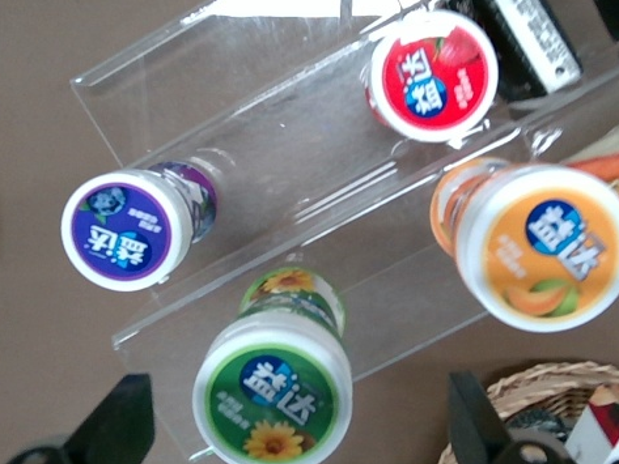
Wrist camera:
is point column 310, row 399 closer than 400 mm to the camera
Yes

Would you say the green gum near column 275, row 379 or point column 73, row 323 is farther from the camera?
point column 73, row 323

Do you think point column 471, row 439 or point column 153, row 451 is closer to the camera?
point column 471, row 439

What is the depth value of point column 187, row 160? Report lengths in millimeters. Digits only.
391

Q: distance between the green gum near column 275, row 379 and point column 242, row 124? Report lengths in millimeters. Digits only.
250

I'm trying to tell which is farther from the camera, point column 242, row 124 or point column 94, row 201.
point column 242, row 124

